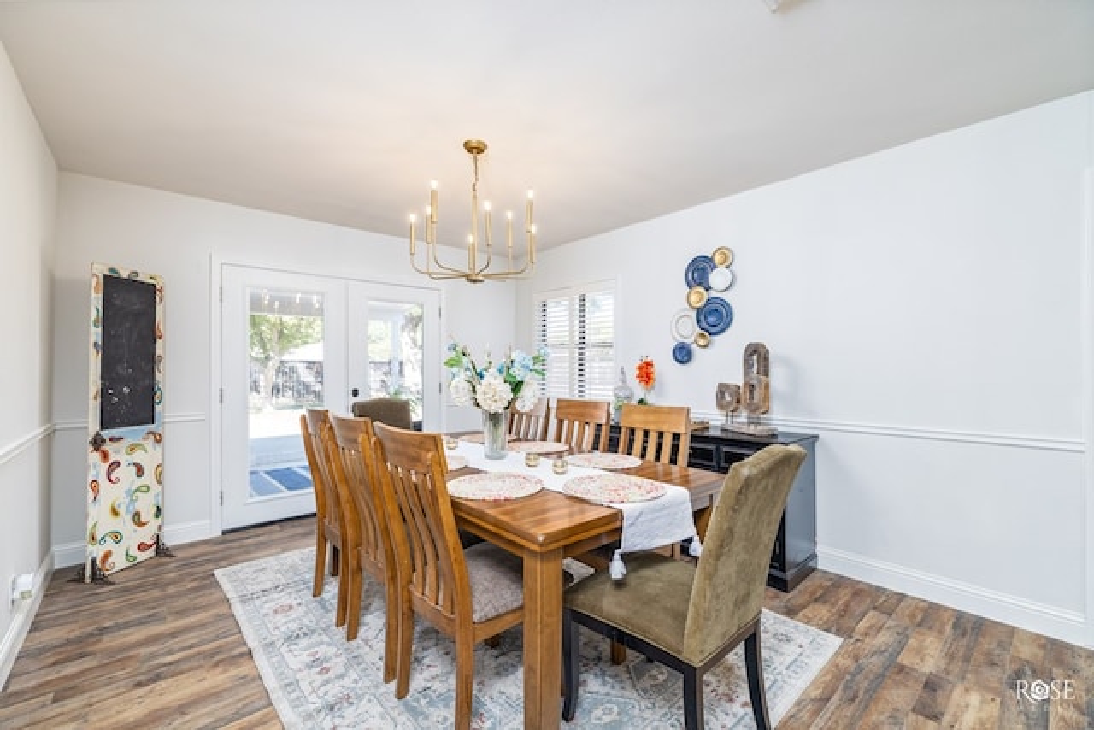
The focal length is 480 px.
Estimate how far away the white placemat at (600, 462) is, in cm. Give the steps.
Edges: (566, 458), (641, 464)
Physical size ≈ 36.5 cm
Size in the image = √((641 - 566)² + (464 - 458)²) = 75 px
Distance = focal length · physical size / size in the image = 480 · 36.5 / 75 = 233.6 cm
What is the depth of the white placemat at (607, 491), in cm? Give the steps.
Edges: (564, 483), (662, 496)
Physical size ≈ 38.4 cm
Size in the image = √((662 - 564)² + (496 - 483)²) = 99 px
Distance = focal length · physical size / size in the image = 480 · 38.4 / 99 = 186.2 cm
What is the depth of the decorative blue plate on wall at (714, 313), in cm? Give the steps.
Edges: (714, 296), (714, 335)
Physical size ≈ 28.5 cm
Size in the image = 335 - 296 = 39 px
Distance = focal length · physical size / size in the image = 480 · 28.5 / 39 = 350.8 cm
